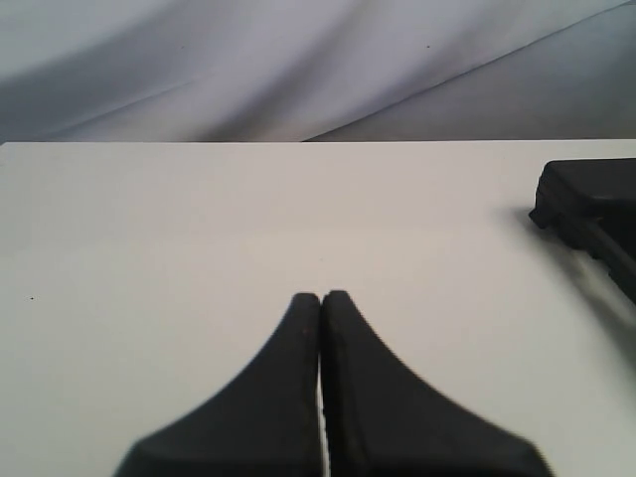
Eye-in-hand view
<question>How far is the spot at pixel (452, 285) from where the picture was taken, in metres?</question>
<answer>I'd say 0.42 metres.</answer>
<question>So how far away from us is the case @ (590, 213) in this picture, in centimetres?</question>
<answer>Around 43 centimetres.</answer>
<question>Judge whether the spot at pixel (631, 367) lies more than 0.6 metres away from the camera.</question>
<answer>no</answer>
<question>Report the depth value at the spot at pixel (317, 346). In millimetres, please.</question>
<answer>Estimated at 92 millimetres.</answer>
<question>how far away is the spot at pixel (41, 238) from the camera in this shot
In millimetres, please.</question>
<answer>The spot at pixel (41, 238) sits about 496 millimetres away.</answer>
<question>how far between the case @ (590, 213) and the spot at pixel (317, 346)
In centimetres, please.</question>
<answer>I get 42 centimetres.</answer>
